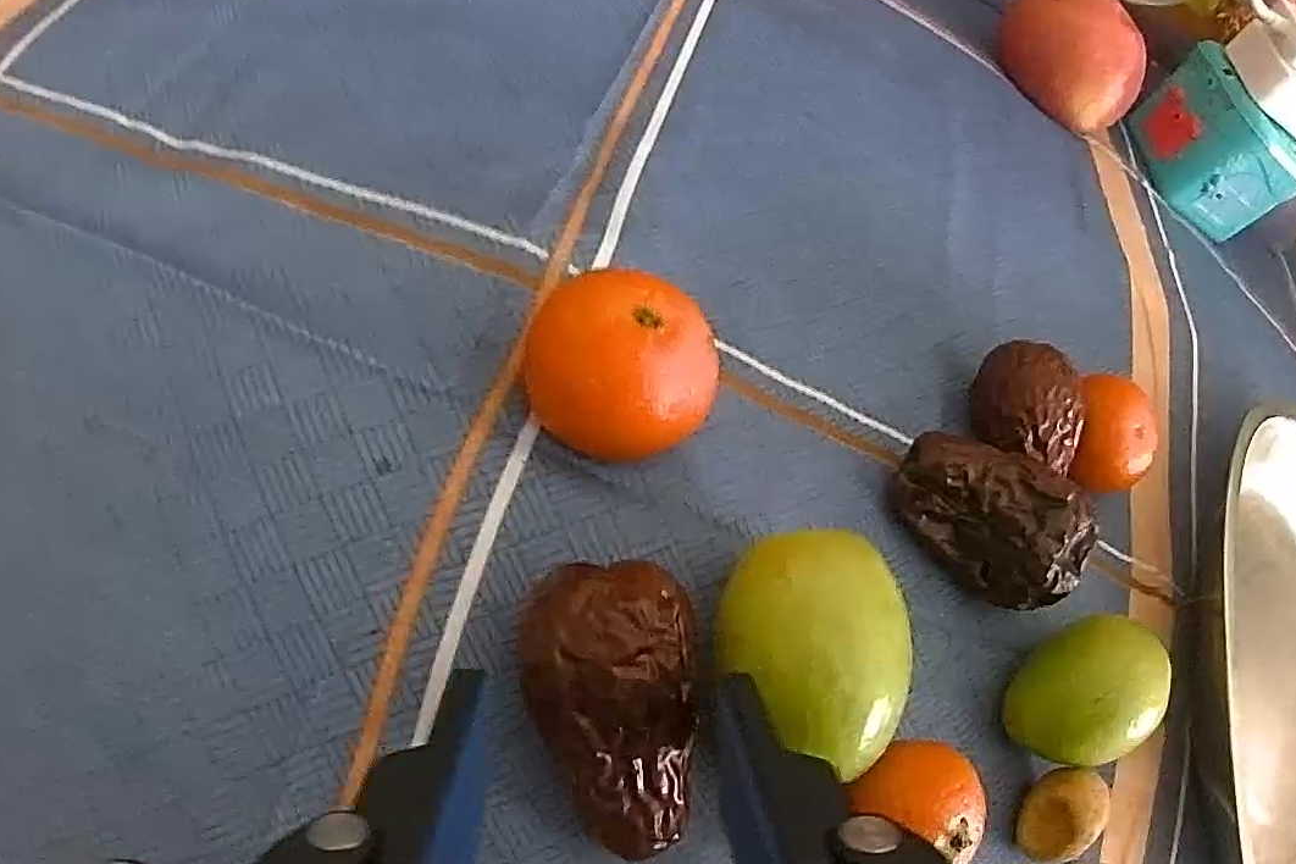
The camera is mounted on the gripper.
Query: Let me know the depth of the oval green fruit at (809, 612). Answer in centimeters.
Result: 12.6 centimeters.
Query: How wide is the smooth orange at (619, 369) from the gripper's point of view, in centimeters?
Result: 3.7 centimeters.
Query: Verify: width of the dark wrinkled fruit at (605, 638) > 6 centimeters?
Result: No.
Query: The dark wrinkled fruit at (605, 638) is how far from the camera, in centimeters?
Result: 12.0 centimeters.
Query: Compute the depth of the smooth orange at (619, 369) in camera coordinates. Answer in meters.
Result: 0.135 meters.
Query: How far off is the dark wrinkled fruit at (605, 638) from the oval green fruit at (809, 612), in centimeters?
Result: 3.6 centimeters.
